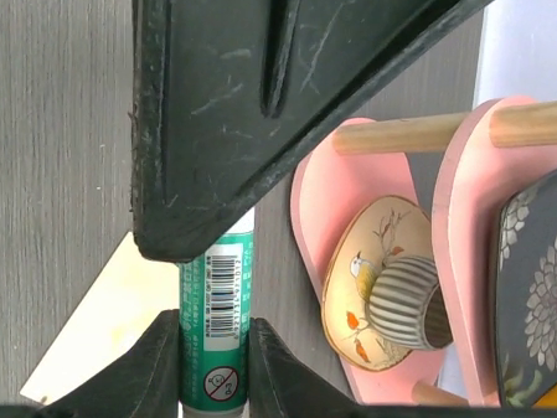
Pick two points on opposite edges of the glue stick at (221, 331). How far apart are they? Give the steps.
Real size ≈ 1.7 cm
Edges: (182, 330), (247, 332)
Size in the image = √((247 − 182)² + (332 − 330)²) = 65 px
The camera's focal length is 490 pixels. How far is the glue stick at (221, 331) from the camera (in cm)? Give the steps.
Distance = focal length × real size / size in the image = 490 × 1.7 / 65 = 12.8 cm
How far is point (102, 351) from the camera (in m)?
0.423
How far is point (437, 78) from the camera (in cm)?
61.6
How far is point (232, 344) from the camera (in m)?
0.126
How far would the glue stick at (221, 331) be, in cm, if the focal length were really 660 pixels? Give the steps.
Distance = focal length × real size / size in the image = 660 × 1.7 / 65 = 17.3 cm
